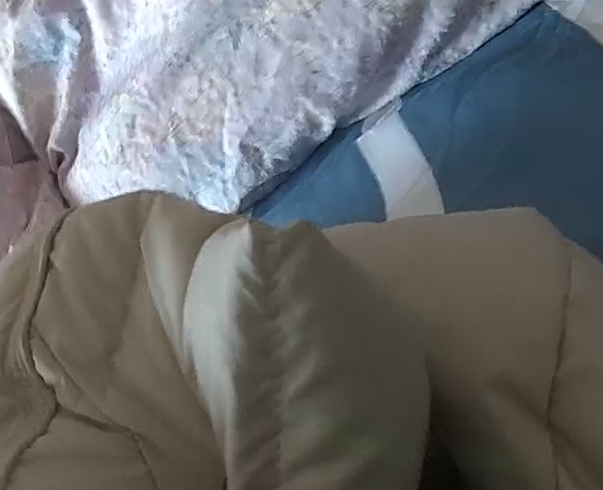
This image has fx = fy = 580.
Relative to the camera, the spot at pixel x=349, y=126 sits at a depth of 34.1cm.
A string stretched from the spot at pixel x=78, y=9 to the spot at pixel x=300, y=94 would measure 17.5cm.
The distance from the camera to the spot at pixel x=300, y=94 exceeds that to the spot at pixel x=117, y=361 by 18.8cm.
